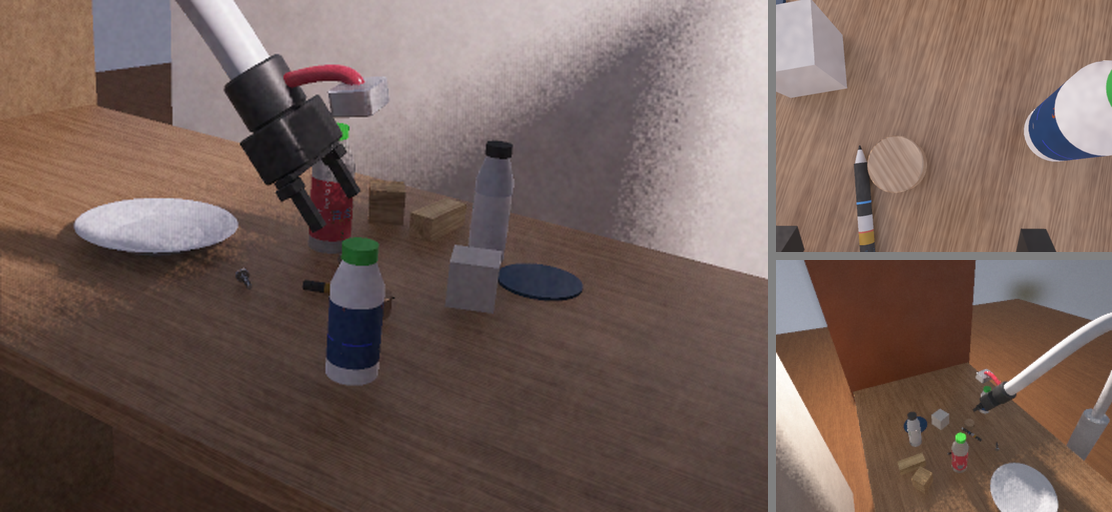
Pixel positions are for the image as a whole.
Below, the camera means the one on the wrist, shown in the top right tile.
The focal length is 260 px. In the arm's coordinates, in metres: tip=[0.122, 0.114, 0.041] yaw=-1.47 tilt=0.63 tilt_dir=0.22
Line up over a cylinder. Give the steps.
Cylinder: pixel (896, 164)
Spot straight below the gripper: (938, 203)
Gap right in the picture ≈ -0.029 m
Gap up in the picture ≈ 0.028 m
Picture right, in the arm's axes = (cos(yaw), sin(yaw)) = (cos(-1.47), sin(-1.47)) = (0.101, -0.995)
Picture up, in the arm's axes = (-sin(yaw), cos(yaw)) = (0.995, 0.101)
Move = gap right · picture right + gap up · picture up = -0.029 · (0.101, -0.995) + 0.028 · (0.995, 0.101) = (0.025, 0.032) m
New position = tip + move = (0.122, 0.114) + (0.025, 0.032) = (0.147, 0.146) m
Length of the move = √(0.025² + 0.032²) = 0.041 m
Lined up to begin with (within 0.02 m)? 0.041 ≥ 0.02, so no
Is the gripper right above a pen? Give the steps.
Pen: pixel (863, 203)
Spot straight below the gripper: (938, 203)
Gap right in the picture ≈ -0.055 m
Gap up in the picture ≈ -0.001 m
Picture right, in the arm's axes = (cos(yaw), sin(yaw)) = (cos(-1.47), sin(-1.47)) = (0.101, -0.995)
Picture up, in the arm's axes = (-sin(yaw), cos(yaw)) = (0.995, 0.101)
Move = gap right · picture right + gap up · picture up = -0.055 · (0.101, -0.995) + (-0.001) · (0.995, 0.101) = (-0.007, 0.055) m
New position = tip + move = (0.122, 0.114) + (-0.007, 0.055) = (0.115, 0.169) m
Length of the move = √((-0.007)² + 0.055²) = 0.055 m
Lined up (within 0.02 m)? 0.055 ≥ 0.02, so no
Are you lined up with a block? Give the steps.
Block: pixel (807, 51)
Spot straight below the gripper: (938, 203)
Gap right in the picture ≈ -0.086 m
Gap up in the picture ≈ 0.101 m
Picture right, in the arm's axes = (cos(yaw), sin(yaw)) = (cos(-1.47), sin(-1.47)) = (0.101, -0.995)
Picture up, in the arm's axes = (-sin(yaw), cos(yaw)) = (0.995, 0.101)
Move = gap right · picture right + gap up · picture up = -0.086 · (0.101, -0.995) + 0.101 · (0.995, 0.101) = (0.092, 0.096) m
New position = tip + move = (0.122, 0.114) + (0.092, 0.096) = (0.214, 0.210) m
Length of the move = √(0.092² + 0.096²) = 0.133 m
Lined up (within 0.02 m)? 0.133 ≥ 0.02, so no
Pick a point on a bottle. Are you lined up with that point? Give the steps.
Bottle: pixel (1075, 117)
Spot straight below the gripper: (938, 203)
Gap right in the picture ≈ 0.069 m
Gap up in the picture ≈ 0.048 m
Picture right, in the arm's axes = (cos(yaw), sin(yaw)) = (cos(-1.47), sin(-1.47)) = (0.101, -0.995)
Picture up, in the arm's axes = (-sin(yaw), cos(yaw)) = (0.995, 0.101)
Move = gap right · picture right + gap up · picture up = 0.069 · (0.101, -0.995) + 0.048 · (0.995, 0.101) = (0.055, -0.064) m
New position = tip + move = (0.122, 0.114) + (0.055, -0.064) = (0.177, 0.050) m
Length of the move = √(0.055² + (-0.064)²) = 0.084 m
Lined up (within 0.02 m)? 0.084 ≥ 0.02, so no
